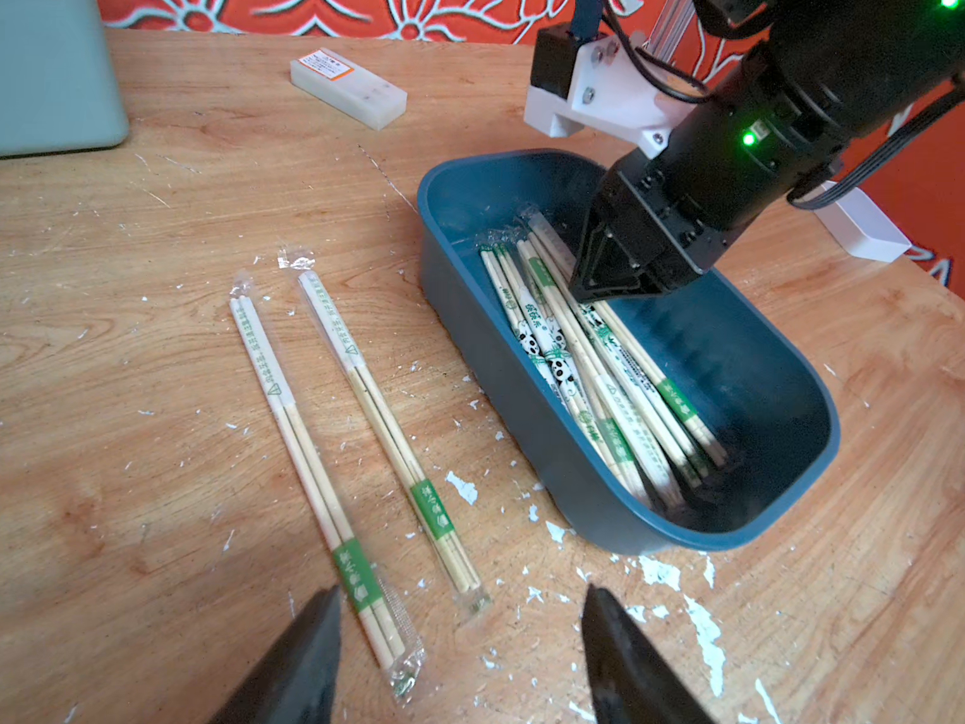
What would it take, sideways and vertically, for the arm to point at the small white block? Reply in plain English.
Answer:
Aiming the tool tip at the small white block without moving forward requires 94 millimeters left and 125 millimeters up.
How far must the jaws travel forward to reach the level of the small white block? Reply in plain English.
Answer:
Along the tool axis, the small white block sits beyond the tool tip by 382 millimeters.
